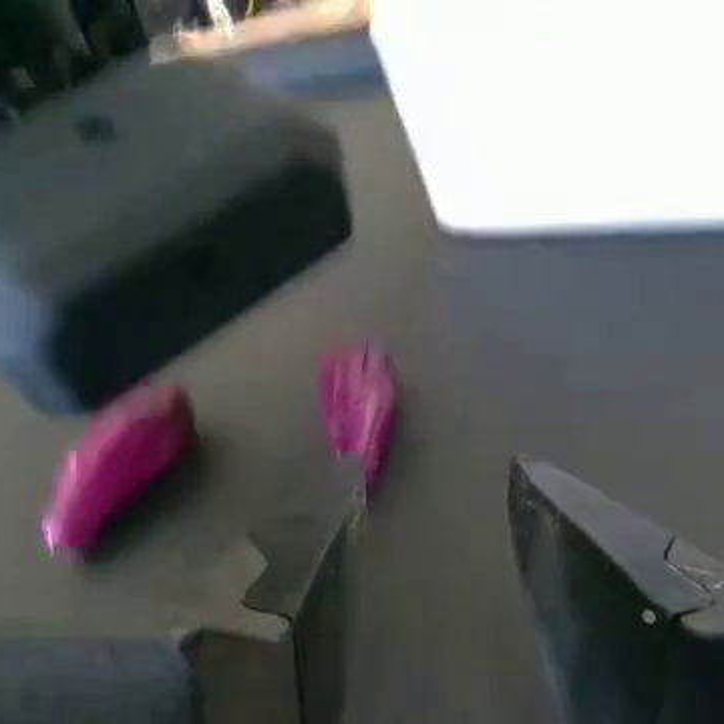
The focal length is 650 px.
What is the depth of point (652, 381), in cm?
17.6
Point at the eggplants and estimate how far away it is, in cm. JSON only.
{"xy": [363, 405], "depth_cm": 18.4}
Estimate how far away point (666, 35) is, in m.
0.184
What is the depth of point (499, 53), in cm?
20.3
